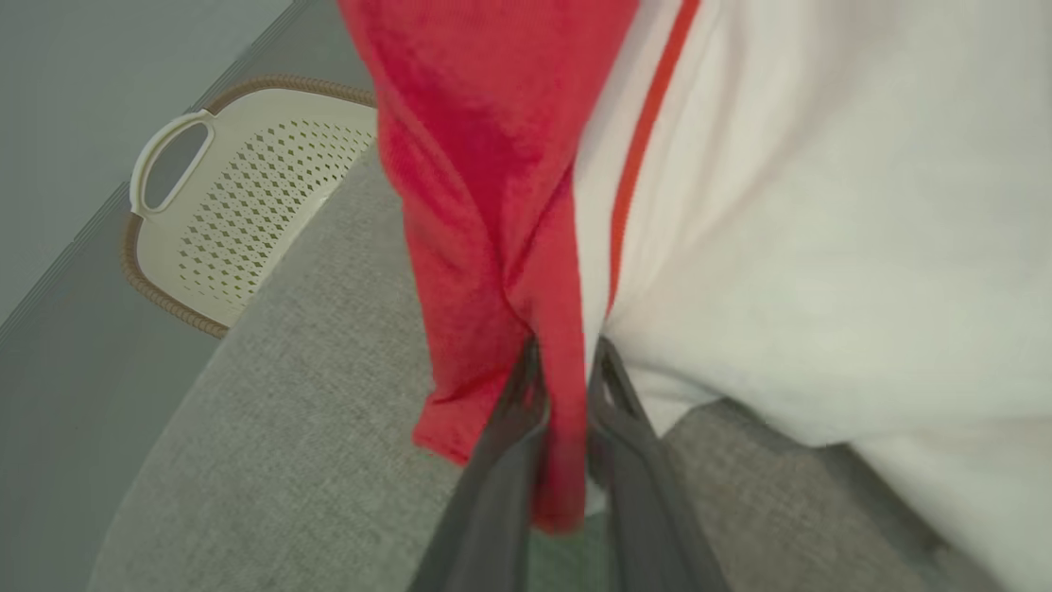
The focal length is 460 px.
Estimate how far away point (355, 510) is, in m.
0.11
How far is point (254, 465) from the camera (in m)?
0.13
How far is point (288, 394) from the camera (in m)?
0.13
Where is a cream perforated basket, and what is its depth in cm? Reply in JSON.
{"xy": [291, 126], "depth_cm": 48.5}
